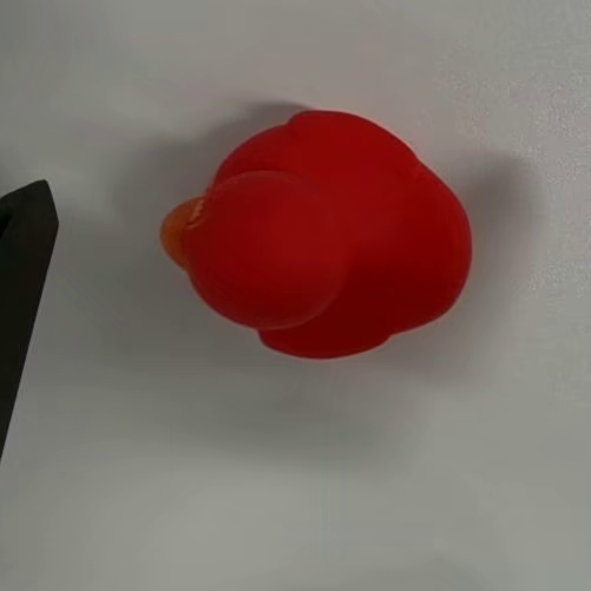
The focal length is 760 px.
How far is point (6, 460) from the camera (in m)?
0.177
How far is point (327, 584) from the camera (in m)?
0.175
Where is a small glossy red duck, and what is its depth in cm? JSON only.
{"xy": [329, 237], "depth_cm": 12.3}
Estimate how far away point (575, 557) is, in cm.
16.7
